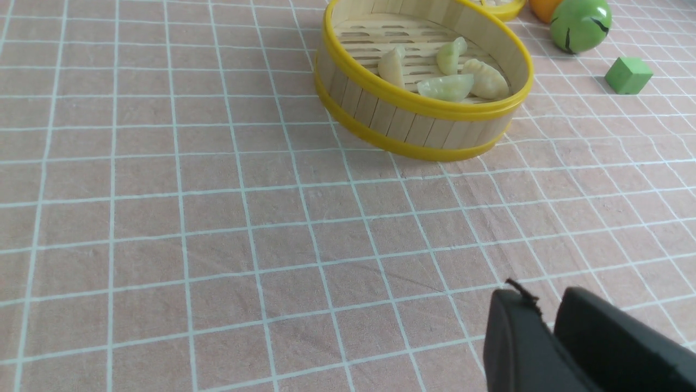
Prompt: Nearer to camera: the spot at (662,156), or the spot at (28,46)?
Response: the spot at (28,46)

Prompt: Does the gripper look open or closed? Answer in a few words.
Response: Closed or nearly closed

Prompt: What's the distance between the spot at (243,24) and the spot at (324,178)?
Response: around 24.8 cm

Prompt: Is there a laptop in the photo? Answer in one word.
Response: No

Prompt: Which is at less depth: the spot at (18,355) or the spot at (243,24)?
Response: the spot at (18,355)

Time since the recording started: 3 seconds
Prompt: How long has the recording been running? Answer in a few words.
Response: 3 seconds

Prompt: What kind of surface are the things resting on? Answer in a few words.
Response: A checked tablecloth

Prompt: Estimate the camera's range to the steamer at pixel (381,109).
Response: around 44.7 cm

